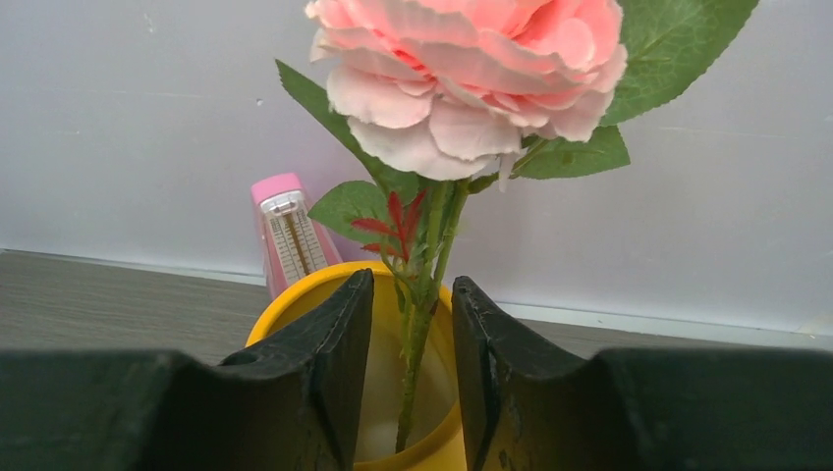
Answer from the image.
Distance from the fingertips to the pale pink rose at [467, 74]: 82 mm.
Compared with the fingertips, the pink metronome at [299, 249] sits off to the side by 97 mm to the left.
